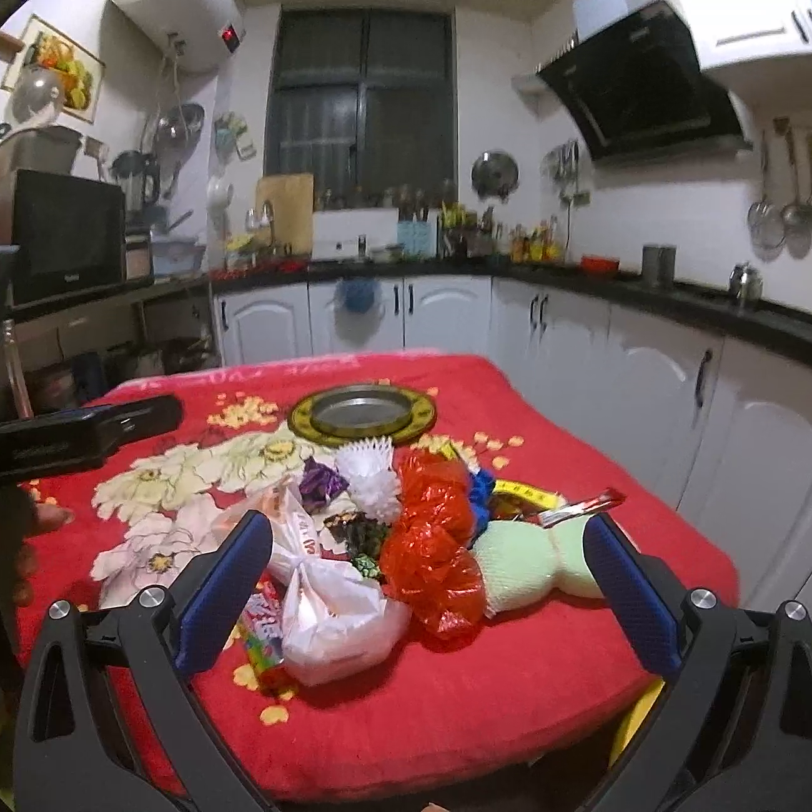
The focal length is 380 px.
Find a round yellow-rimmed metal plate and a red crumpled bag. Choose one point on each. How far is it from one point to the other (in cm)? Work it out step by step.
Round yellow-rimmed metal plate: pixel (363, 413), depth ≈ 52.8 cm
Red crumpled bag: pixel (431, 544), depth ≈ 21.2 cm
Offset across the image ≈ 11.8 cm
Depth offset = 52.8 − 21.2 = 31.6 cm
Distance = √(offset across the image² + depth offset²) = √(11.8² + 31.6²) = 33.7 cm
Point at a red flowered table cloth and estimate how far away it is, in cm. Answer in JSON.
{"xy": [494, 719], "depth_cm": 16.2}
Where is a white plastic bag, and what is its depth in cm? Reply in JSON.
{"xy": [331, 600], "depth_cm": 19.2}
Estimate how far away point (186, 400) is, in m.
0.543
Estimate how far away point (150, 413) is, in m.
0.145
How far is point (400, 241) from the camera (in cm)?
204.1
